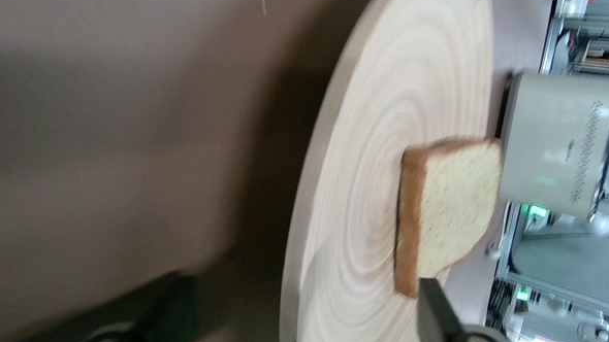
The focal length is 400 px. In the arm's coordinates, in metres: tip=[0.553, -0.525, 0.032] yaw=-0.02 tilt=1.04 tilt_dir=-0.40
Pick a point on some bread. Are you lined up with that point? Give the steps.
Bread: at (450, 178)
Going straight down, the gripper lands at: (246, 259)
Offset right in the picture ≈ 0.167 m
Offset up in the picture ≈ -0.028 m, ignoring height (the point only appears above the landing spot because of the viewpoint)
Picture right, in the arm's axes = (cos(yaw), sin(yaw)) = (cos(-0.02), sin(-0.02)) = (1.000, -0.020)
Picture up, in the arm's axes = (-sin(yaw), cos(yaw)) = (0.020, 1.000)
Move = offset right × picture right + offset up × picture up = 0.167 × (1.000, -0.020) + (-0.028) × (0.020, 1.000) = (0.166, -0.031) m
Goal = tip + move = (0.553, -0.525) + (0.166, -0.031) = (0.719, -0.556) m
Distance to move = √(0.166² + (-0.031)²) = 0.169 m
Lined up (within 0.02 m)? 0.169 ≥ 0.02, so no
